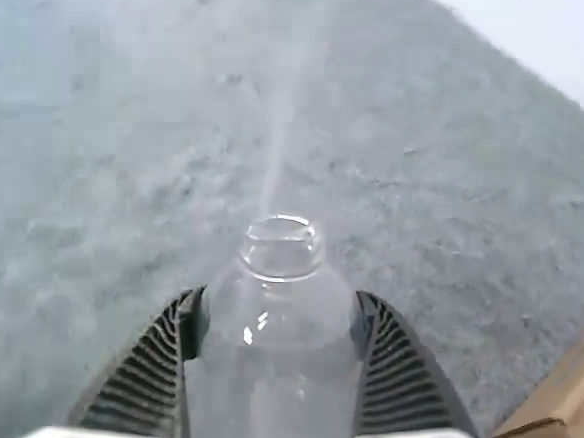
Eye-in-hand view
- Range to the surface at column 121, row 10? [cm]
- 38.4 cm
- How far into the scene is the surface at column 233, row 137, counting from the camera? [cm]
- 32.2 cm
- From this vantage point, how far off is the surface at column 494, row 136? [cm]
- 37.4 cm
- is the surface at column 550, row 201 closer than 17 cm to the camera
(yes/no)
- no
